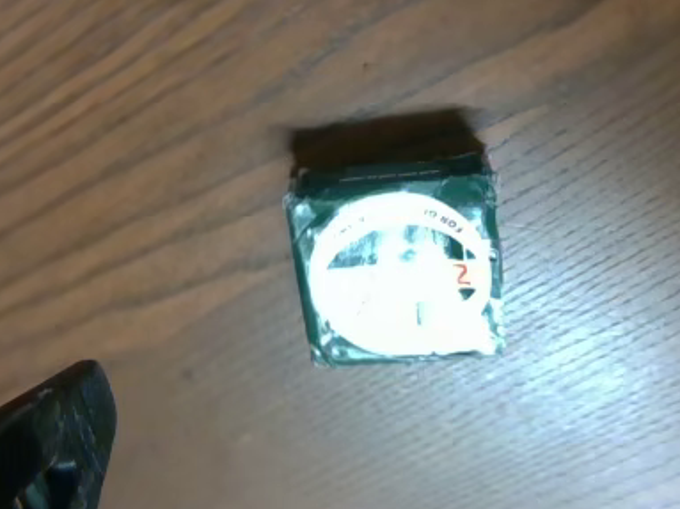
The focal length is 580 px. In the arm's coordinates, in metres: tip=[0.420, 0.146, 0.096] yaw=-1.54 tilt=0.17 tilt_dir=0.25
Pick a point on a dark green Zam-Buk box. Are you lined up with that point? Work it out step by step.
Dark green Zam-Buk box: pixel (393, 231)
Spot straight below the gripper: (402, 240)
Gap right in the image ≈ -0.003 m
Gap up in the image ≈ 0.002 m
Image right, in the arm's axes = (cos(yaw), sin(yaw)) = (cos(-1.54), sin(-1.54)) = (0.031, -1.000)
Image up, in the arm's axes = (-sin(yaw), cos(yaw)) = (1.000, 0.031)
Move = gap right × image right + gap up × image up = -0.003 × (0.031, -1.000) + 0.002 × (1.000, 0.031) = (0.002, 0.003) m
Target = tip + move = (0.420, 0.146) + (0.002, 0.003) = (0.422, 0.149) m
Distance to move = √(0.002² + 0.003²) = 0.004 m
Lined up (within 0.02 m)? 0.004 < 0.02, so yes
